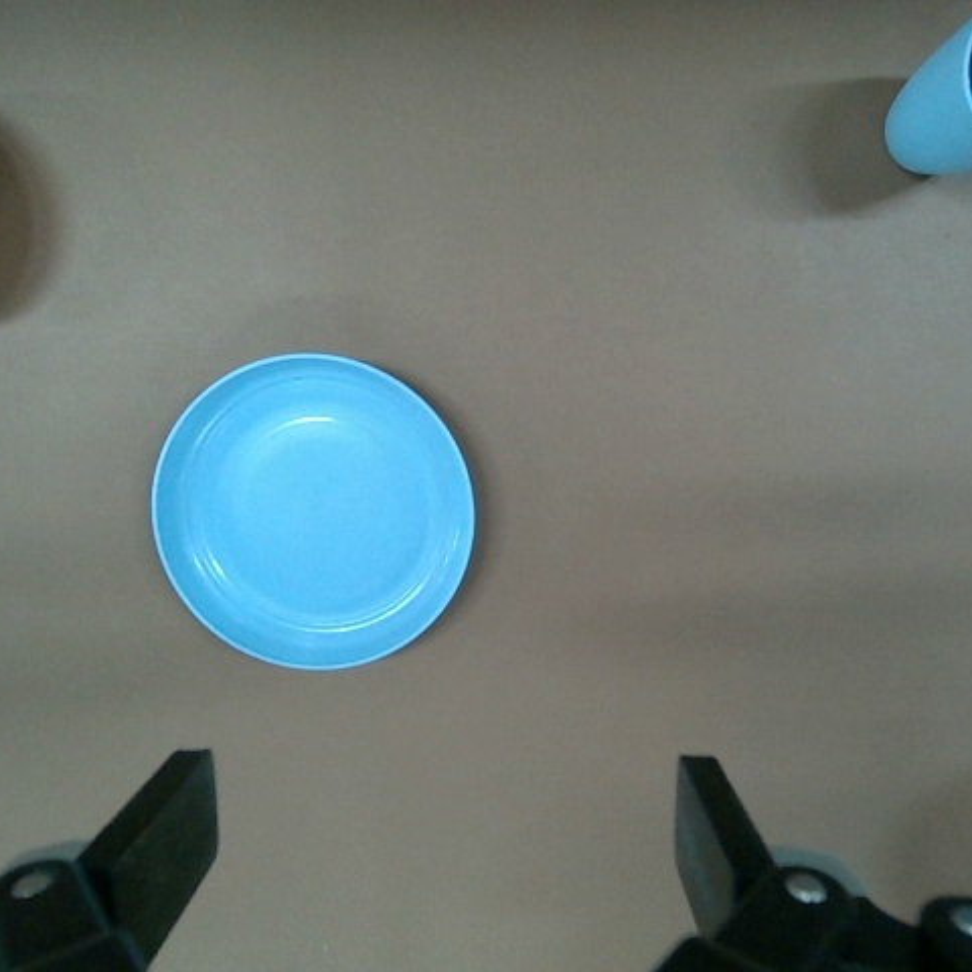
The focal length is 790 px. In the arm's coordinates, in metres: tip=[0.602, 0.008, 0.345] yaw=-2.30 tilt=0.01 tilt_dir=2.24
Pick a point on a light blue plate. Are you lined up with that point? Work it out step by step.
Light blue plate: pixel (312, 495)
Going straight down, the gripper lands at: (484, 513)
Error right in the picture ≈ -0.110 m
Error up in the picture ≈ 0.013 m
Picture right, in the arm's axes = (cos(yaw), sin(yaw)) = (cos(-2.30), sin(-2.30)) = (-0.666, -0.746)
Picture up, in the arm's axes = (-sin(yaw), cos(yaw)) = (0.746, -0.666)
Move = error right × picture right + error up × picture up = -0.110 × (-0.666, -0.746) + 0.013 × (0.746, -0.666) = (0.083, 0.073) m
New position = tip + move = (0.602, 0.008) + (0.083, 0.073) = (0.685, 0.081) m
Distance to move = √(0.083² + 0.073²) = 0.111 m
Lined up (within 0.02 m)? 0.111 ≥ 0.02, so no
